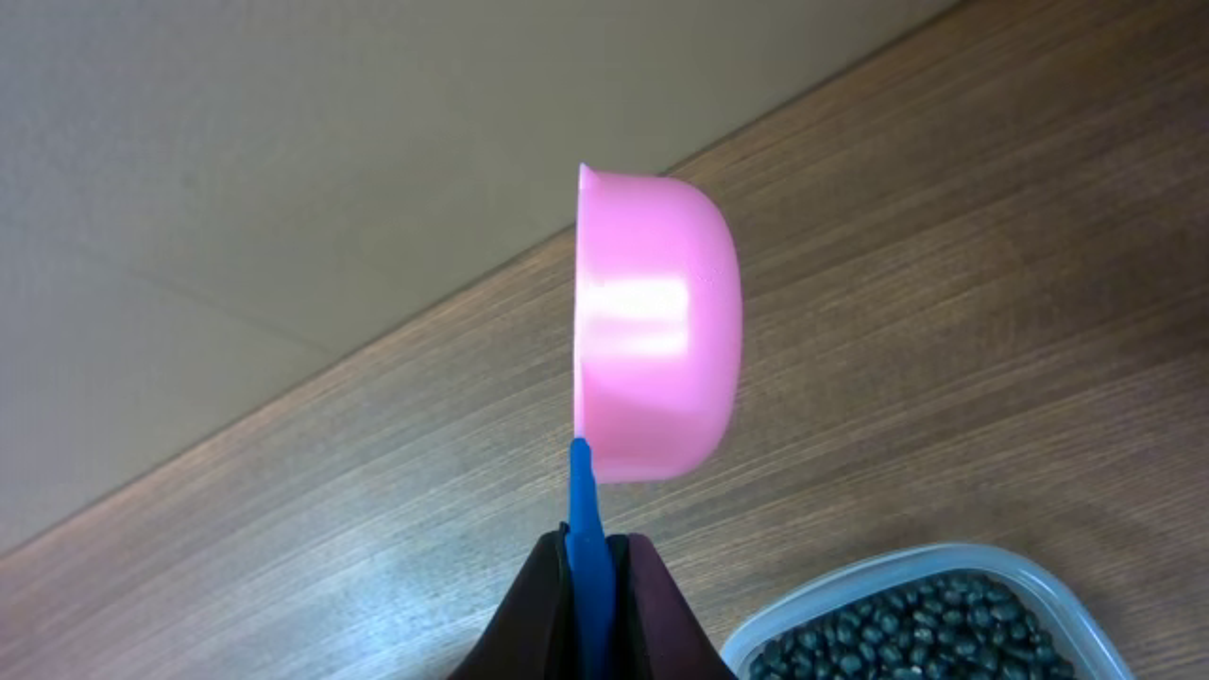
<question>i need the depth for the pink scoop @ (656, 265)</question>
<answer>About 4.3 inches.</answer>
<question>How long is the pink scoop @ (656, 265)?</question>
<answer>Around 2.3 inches long.</answer>
